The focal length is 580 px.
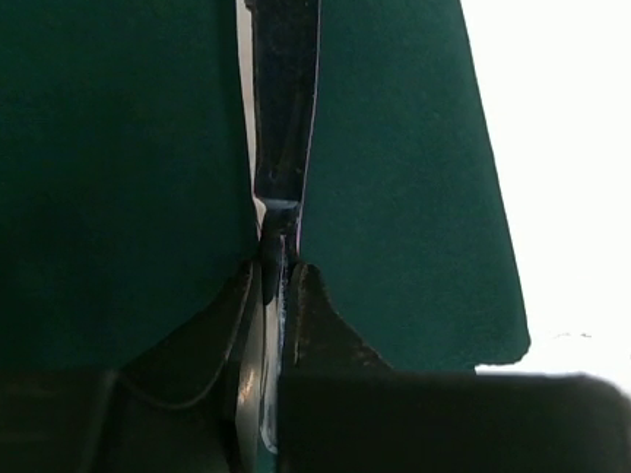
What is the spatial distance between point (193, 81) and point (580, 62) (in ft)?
0.45

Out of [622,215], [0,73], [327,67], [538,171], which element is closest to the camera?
[0,73]

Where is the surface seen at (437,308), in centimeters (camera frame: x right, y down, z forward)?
(4.0, 2.4, 19.1)

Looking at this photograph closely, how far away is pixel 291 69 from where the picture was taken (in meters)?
0.12

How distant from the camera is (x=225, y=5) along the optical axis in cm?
11.9

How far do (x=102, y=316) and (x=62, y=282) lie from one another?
0.045 feet

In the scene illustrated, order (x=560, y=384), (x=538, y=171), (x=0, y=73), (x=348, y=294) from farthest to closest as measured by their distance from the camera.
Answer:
1. (x=538, y=171)
2. (x=348, y=294)
3. (x=0, y=73)
4. (x=560, y=384)

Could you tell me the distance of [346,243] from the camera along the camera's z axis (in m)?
0.16

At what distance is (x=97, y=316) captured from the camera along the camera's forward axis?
5.34 inches

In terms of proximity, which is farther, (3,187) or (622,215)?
(622,215)

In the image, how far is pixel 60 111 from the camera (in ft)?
0.37

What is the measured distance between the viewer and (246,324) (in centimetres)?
10.0

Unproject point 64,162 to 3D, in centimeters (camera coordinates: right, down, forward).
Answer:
(-5.2, -1.5, 11.7)

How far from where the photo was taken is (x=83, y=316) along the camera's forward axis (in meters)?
0.13

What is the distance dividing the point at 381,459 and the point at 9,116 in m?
0.10

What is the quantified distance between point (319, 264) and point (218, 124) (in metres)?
0.05

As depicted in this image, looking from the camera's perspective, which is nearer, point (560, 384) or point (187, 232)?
point (560, 384)

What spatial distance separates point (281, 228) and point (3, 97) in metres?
0.06

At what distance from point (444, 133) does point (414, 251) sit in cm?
3.7

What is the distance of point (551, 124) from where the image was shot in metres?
0.20

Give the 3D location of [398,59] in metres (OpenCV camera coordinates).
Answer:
(0.021, -0.045, 0.145)

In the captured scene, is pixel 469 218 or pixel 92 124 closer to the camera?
pixel 92 124

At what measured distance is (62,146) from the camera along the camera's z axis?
0.12m
